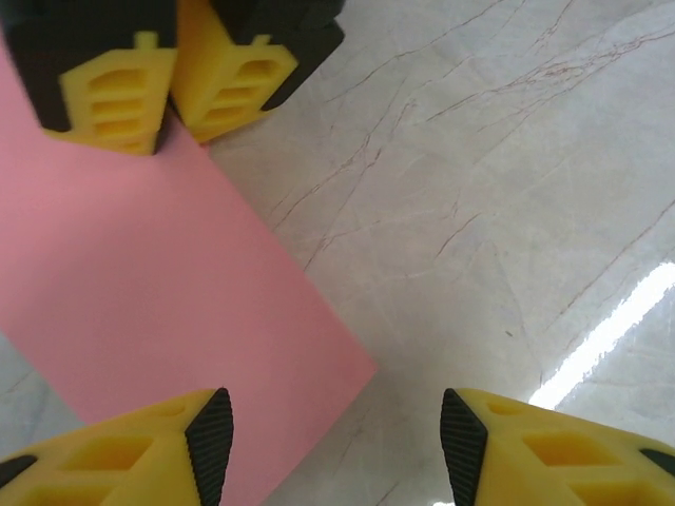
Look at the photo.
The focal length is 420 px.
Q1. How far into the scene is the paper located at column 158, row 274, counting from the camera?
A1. Approx. 13.3 centimeters.

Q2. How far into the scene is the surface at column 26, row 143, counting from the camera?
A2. Approx. 14.1 centimeters.

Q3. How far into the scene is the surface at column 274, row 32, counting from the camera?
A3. Approx. 8.1 centimeters.

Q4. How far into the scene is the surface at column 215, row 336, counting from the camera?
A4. Approx. 12.9 centimeters.

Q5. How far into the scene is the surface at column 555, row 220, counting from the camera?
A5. Approx. 12.4 centimeters.

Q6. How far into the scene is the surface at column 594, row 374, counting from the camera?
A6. Approx. 11.8 centimeters.

